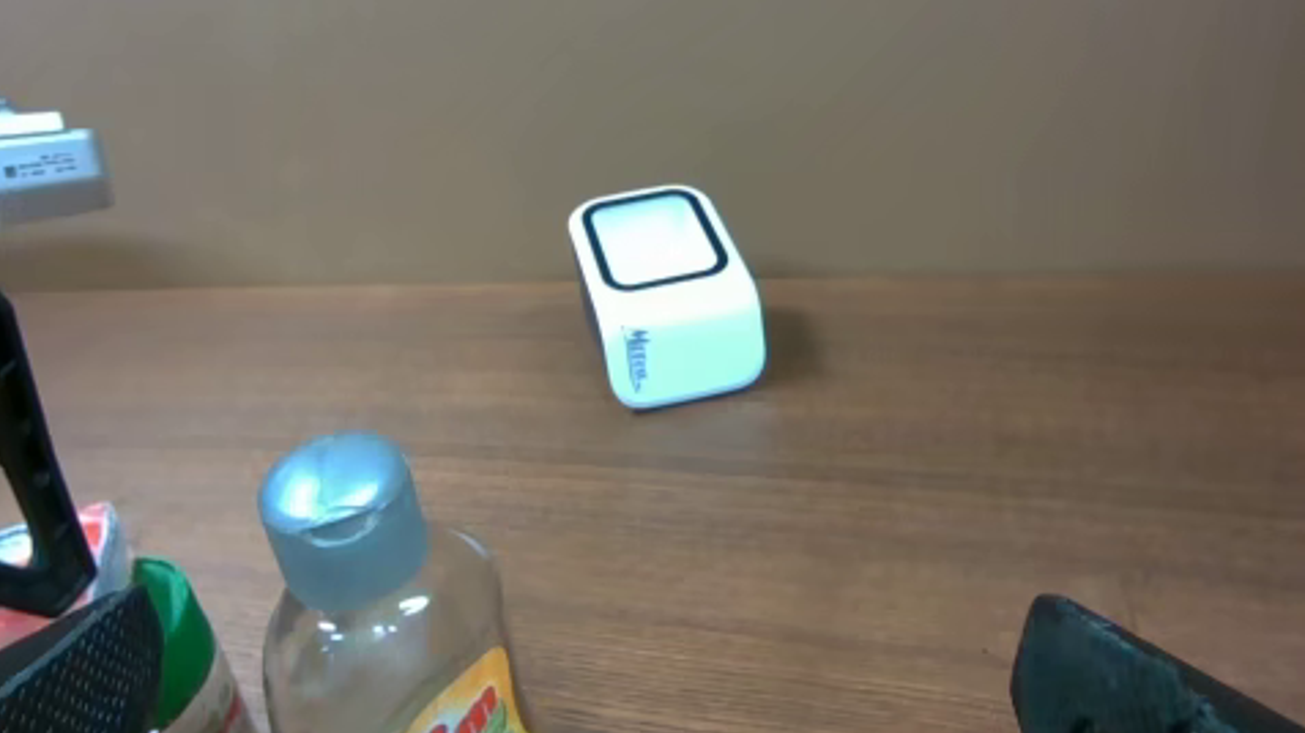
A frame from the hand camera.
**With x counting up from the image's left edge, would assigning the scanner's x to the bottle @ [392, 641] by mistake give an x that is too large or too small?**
too large

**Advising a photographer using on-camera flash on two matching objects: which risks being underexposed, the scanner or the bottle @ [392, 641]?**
the scanner

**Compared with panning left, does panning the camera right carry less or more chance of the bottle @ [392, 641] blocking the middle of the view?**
less

